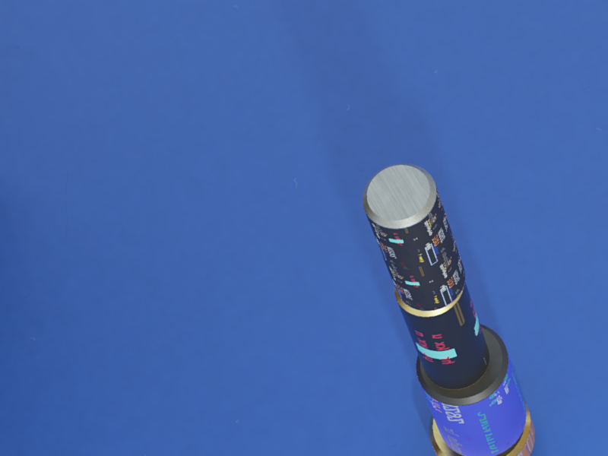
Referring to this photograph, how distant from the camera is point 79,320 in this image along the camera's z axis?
89.28 inches

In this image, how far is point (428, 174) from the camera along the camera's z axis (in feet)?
5.84

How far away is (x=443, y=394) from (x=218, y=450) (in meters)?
0.27

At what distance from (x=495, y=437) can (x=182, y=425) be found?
0.30 m

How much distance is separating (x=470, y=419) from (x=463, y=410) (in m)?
0.02

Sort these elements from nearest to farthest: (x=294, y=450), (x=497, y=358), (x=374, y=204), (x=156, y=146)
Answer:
(x=374, y=204) < (x=497, y=358) < (x=294, y=450) < (x=156, y=146)

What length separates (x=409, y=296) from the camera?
1.86 meters

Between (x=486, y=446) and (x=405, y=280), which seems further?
(x=486, y=446)

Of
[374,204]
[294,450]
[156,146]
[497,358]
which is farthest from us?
[156,146]

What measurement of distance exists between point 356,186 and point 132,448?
31.1 cm

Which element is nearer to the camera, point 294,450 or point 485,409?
point 485,409

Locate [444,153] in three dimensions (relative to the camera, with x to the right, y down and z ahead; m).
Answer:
(0.127, -0.066, 2.270)

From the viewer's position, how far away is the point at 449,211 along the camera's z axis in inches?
88.19

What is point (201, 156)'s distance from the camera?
2.33 metres

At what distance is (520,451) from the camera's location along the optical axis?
207.8cm

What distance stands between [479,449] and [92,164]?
0.51m

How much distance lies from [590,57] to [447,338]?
470mm

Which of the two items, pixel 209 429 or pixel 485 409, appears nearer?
pixel 485 409

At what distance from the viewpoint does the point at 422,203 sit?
1.76 meters

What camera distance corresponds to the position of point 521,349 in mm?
2157

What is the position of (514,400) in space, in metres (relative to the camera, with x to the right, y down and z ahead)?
(0.169, 0.139, 2.030)

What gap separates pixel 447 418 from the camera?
201.7 cm

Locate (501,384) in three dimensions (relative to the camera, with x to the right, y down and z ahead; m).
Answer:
(0.156, 0.123, 1.991)
